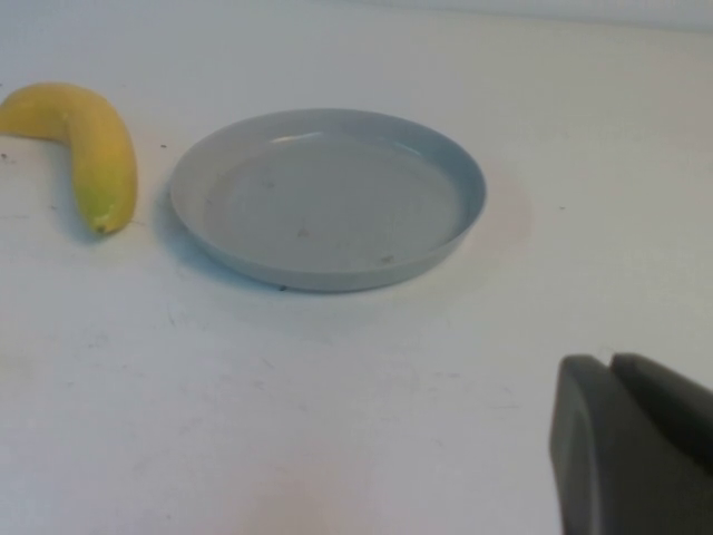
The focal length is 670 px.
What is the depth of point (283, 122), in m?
0.476
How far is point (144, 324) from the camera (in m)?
0.340
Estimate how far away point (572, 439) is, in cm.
9.3
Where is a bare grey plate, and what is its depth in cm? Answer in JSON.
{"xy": [446, 167], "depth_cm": 45.3}
